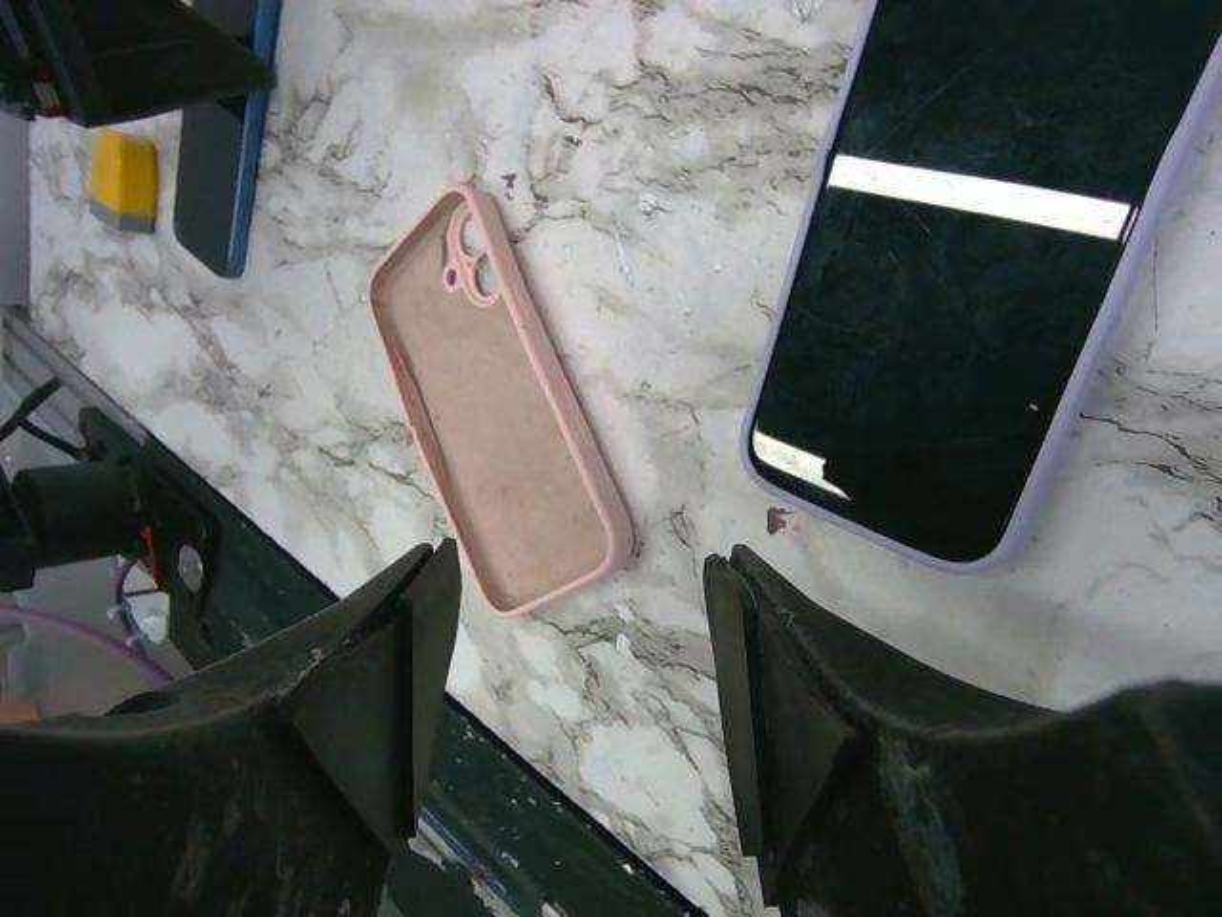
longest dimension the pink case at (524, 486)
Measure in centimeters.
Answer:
15.2 centimeters end to end.
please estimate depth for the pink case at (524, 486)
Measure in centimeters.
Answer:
About 27.8 centimeters from the camera.
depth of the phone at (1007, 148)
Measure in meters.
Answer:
0.161 meters.
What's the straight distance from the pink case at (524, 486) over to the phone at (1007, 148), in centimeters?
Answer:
It comes to 18.4 centimeters.
